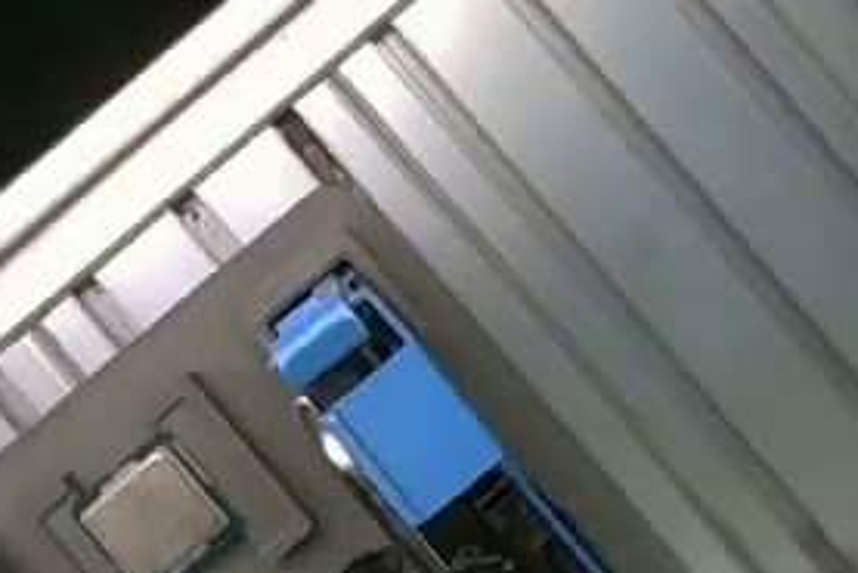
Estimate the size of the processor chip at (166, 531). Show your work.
Real span ≈ 3.4 cm
Opposite edges: (119, 474), (194, 565)
Apparent span = √((194 − 119)² + (565 − 474)²) = 118 px
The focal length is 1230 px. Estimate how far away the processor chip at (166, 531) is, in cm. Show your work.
Distance = focal length × real span / apparent span = 1230 × 3.4 / 118 = 35.4 cm
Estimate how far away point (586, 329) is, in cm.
37.2
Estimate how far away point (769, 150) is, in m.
0.374
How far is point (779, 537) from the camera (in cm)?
37.1
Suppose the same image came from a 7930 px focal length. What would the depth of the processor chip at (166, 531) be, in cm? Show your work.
Distance = focal length × real span / apparent span = 7930 × 3.4 / 118 = 228.5 cm
